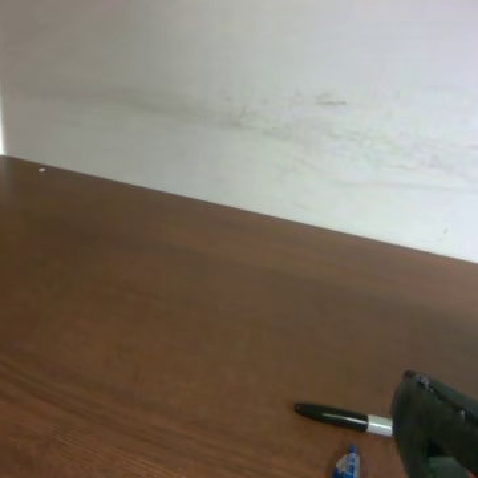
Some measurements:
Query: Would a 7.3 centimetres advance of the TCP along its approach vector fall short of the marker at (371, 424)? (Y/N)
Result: Y.
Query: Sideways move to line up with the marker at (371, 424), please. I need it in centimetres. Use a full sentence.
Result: The TCP must translate sideways to align with the marker at (371, 424), by 13.1 centimetres right.
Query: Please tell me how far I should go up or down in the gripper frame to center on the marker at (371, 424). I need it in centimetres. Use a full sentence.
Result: Viewed through the wrist-mounted camera, the marker at (371, 424) is displaced vertically from the gripper's boresight by 18.1 centimetres down.
